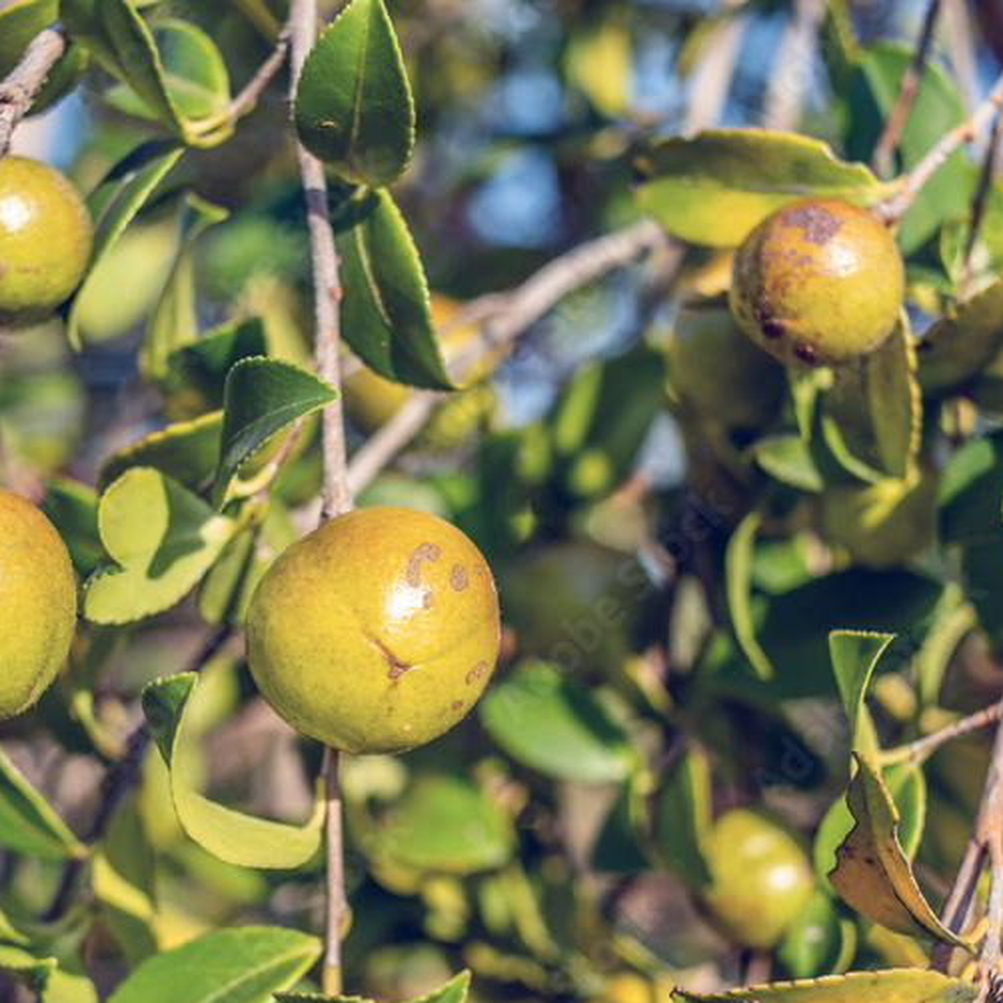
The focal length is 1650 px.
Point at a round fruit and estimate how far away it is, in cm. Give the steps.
Position in the image: (374, 630)
Edges: (264, 696), (486, 564)
Size in pixels = √((486 − 264)² + (696 − 564)²) = 258 px
True size ≈ 4.0 cm
Depth = focal length × true size ÷ size in pixels = 1650 × 4.0 ÷ 258 = 25.6 cm
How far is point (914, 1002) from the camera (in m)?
0.256
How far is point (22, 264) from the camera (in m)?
0.286
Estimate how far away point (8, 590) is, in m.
0.248
